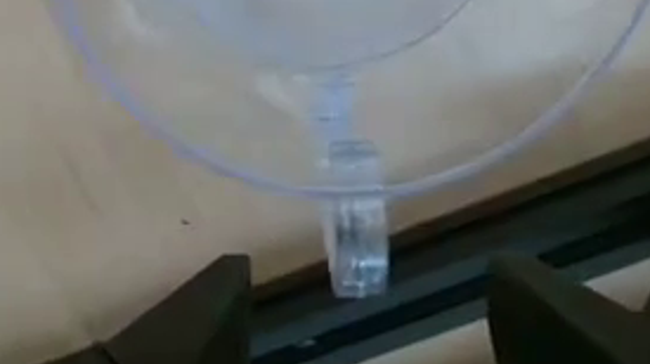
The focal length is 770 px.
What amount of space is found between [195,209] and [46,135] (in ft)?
0.13

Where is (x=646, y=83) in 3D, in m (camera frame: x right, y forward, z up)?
(0.077, 0.186, 0.024)

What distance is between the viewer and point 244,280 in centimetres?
9.5

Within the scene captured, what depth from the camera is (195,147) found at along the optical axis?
0.18 meters

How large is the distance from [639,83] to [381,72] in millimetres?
63

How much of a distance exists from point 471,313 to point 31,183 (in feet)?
0.36

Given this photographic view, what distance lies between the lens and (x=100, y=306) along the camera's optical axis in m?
0.20

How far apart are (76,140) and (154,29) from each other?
0.03 metres

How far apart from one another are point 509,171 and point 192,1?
0.288ft

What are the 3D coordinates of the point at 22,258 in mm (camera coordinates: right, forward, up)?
(-76, 190, -19)

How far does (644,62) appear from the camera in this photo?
0.603 feet

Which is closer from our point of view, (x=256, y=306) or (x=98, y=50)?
(x=98, y=50)

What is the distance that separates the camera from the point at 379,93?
180mm

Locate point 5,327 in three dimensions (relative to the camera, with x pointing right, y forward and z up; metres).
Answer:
(-0.084, 0.198, -0.038)

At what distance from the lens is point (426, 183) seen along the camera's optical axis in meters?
0.19

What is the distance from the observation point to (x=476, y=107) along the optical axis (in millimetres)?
184

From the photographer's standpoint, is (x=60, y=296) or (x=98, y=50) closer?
(x=98, y=50)

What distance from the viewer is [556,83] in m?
0.18

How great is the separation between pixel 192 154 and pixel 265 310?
0.141 feet

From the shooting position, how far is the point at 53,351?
0.20 meters
